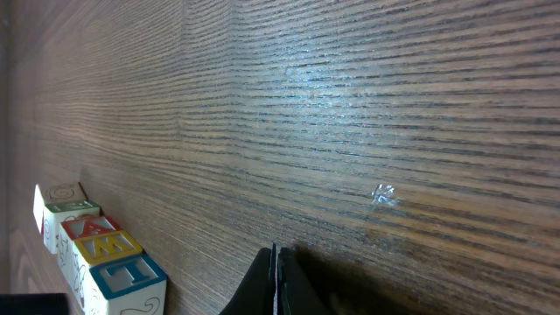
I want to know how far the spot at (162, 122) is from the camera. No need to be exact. Maybe 153 millimeters.
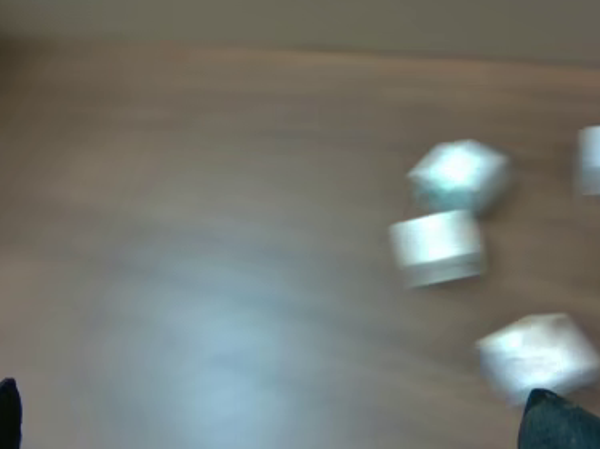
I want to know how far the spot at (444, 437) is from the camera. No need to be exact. Maybe 270 millimeters.
